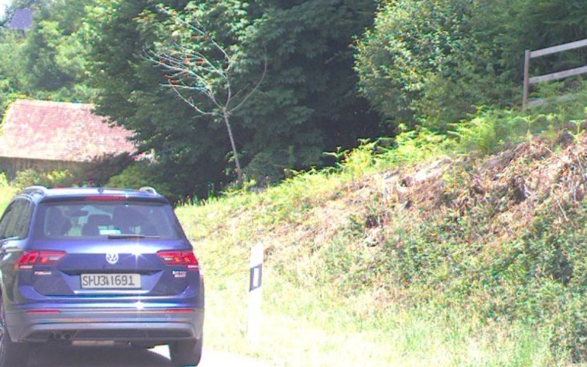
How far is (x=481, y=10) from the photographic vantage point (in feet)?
142

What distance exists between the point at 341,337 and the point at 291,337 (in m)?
0.54

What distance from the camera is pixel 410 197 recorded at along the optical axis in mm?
34323

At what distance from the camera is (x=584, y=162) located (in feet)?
95.2

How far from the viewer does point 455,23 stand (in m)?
43.4

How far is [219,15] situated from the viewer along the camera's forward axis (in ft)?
175

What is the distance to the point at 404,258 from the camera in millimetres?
32546

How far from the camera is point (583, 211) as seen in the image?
2729cm

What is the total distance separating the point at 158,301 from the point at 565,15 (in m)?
20.4

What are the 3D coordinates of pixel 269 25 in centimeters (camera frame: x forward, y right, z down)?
(5344, -51, -330)

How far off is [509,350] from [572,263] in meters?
2.25

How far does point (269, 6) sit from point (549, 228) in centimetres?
2584

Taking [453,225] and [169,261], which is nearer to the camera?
[169,261]

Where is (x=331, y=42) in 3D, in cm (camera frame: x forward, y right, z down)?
(5331, 79, -295)

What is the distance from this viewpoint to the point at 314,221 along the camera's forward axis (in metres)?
36.5

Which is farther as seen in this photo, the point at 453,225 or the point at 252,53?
the point at 252,53

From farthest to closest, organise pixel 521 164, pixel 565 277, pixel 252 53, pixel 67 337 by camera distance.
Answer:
1. pixel 252 53
2. pixel 521 164
3. pixel 565 277
4. pixel 67 337

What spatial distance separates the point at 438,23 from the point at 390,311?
13349 mm

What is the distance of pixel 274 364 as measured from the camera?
76.4 ft

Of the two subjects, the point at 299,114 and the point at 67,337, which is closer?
the point at 67,337

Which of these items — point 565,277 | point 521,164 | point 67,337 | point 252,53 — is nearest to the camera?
point 67,337

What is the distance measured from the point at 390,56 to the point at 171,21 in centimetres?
1095

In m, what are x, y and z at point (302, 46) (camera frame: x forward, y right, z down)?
(53.11, 0.18, -2.85)
